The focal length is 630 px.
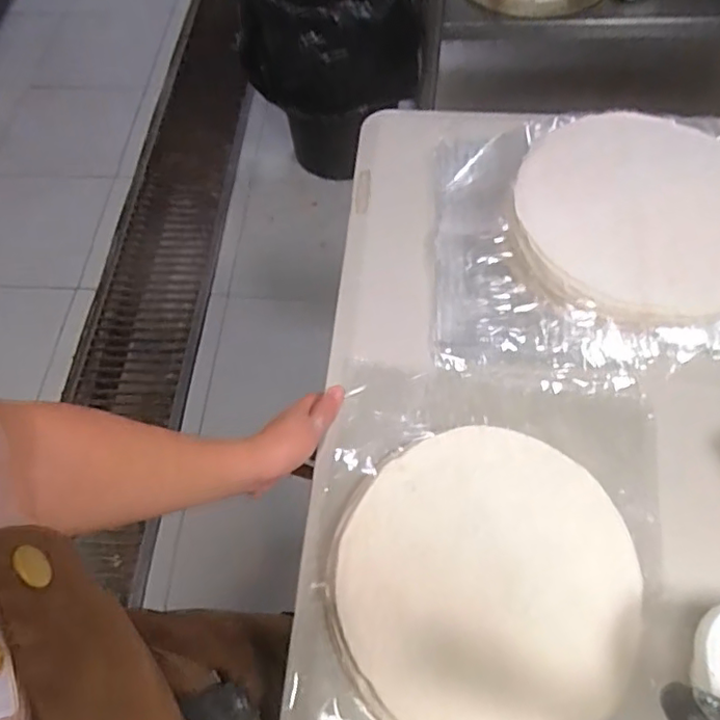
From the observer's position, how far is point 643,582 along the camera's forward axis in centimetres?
52.8

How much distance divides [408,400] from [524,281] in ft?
0.585

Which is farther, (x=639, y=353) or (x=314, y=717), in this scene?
(x=639, y=353)

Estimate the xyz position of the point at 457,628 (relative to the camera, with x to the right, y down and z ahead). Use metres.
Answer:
(0.077, 0.211, 0.492)

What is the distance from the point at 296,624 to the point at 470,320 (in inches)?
13.43

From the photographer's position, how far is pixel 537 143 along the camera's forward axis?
0.735 metres

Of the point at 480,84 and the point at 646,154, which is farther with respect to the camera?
the point at 480,84

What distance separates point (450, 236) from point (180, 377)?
41.36 inches

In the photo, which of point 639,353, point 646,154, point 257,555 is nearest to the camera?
point 639,353

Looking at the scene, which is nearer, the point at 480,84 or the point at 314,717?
the point at 314,717

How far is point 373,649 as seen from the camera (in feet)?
1.602

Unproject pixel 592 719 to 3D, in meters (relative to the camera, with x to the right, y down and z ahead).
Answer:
(0.172, 0.267, 0.467)

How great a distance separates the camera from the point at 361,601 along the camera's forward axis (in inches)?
19.76

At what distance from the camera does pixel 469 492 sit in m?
0.547

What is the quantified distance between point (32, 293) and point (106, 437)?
1631mm

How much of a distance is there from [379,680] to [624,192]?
1.803 feet

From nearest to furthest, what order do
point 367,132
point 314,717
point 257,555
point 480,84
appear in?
point 314,717, point 367,132, point 257,555, point 480,84

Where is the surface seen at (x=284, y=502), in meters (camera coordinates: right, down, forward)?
(-0.156, 0.294, 1.280)

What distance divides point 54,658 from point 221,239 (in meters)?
1.683

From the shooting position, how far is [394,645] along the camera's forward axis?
489 mm

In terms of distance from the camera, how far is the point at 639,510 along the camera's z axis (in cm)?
56.1

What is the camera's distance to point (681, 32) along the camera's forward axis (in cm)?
131.9

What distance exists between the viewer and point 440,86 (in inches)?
62.51
